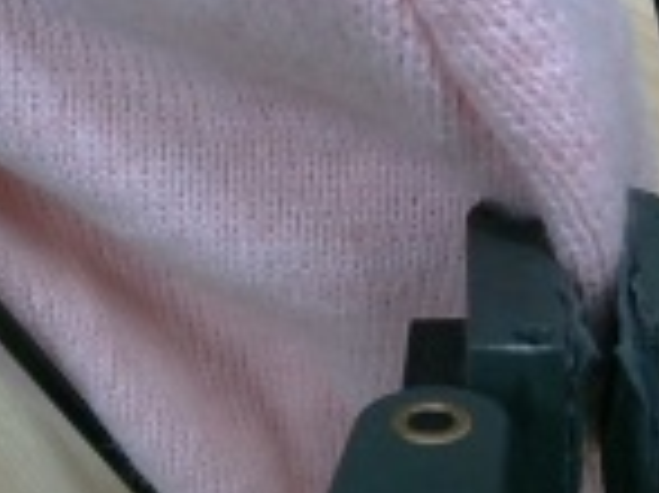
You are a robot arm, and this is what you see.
What's the camera depth reading for the spot at pixel <105, 360> in mm? Roughly is fine.
Roughly 164 millimetres
What's the camera depth reading for the spot at pixel <508, 96> in mm? Roughly is fine.
Roughly 90 millimetres
What's the camera depth reading for the spot at pixel <280, 190> in mm? Roughly is fine.
Roughly 127 millimetres
What's the camera depth reading for the spot at pixel <208, 141> in mm? Roughly is fine.
Roughly 128 millimetres
What's the camera depth reading for the spot at pixel <2, 24> in mm? Roughly is fine.
Roughly 129 millimetres
What's the camera depth reading for the spot at pixel <60, 11> in mm? Roughly is fine.
Roughly 122 millimetres
Depth to the spot at pixel <253, 6>, please. (Unit: mm) Roughly is fine.
Roughly 98 millimetres
